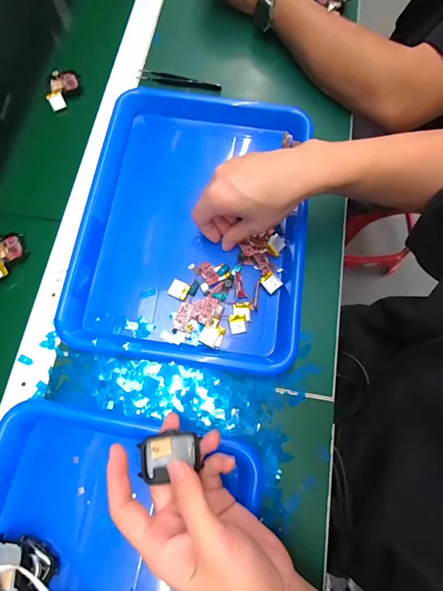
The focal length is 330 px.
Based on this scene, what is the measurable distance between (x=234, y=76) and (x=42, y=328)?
1.471ft

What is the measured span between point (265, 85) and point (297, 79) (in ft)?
0.158

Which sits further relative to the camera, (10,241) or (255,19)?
(255,19)

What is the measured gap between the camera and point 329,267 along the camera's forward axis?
0.393 metres

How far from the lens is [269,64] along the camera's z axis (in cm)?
47.2

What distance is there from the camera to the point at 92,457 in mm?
322

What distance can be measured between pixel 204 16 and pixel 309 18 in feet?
0.512

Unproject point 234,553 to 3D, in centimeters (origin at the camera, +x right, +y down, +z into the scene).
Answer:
(0.8, 15.9, 20.3)

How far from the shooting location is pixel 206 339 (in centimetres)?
34.8

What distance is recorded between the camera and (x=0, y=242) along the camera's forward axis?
380 millimetres

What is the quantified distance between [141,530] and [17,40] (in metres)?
1.221

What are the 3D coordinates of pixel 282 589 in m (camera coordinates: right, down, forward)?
(0.040, 0.193, 0.215)

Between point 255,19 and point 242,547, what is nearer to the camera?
point 242,547

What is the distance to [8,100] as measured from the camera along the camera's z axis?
96.7 centimetres

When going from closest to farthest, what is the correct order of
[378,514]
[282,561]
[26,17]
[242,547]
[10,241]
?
[242,547], [282,561], [378,514], [10,241], [26,17]

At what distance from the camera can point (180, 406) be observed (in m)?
0.337

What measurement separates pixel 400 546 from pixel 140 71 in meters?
0.614

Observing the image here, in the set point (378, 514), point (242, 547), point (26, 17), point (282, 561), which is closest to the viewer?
point (242, 547)

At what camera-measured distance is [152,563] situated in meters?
0.213

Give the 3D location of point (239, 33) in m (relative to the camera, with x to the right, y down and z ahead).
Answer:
(0.026, -0.381, 0.476)

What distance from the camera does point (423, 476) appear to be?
0.277 meters

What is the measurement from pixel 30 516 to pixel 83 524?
0.160 feet

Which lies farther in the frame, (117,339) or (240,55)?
(240,55)
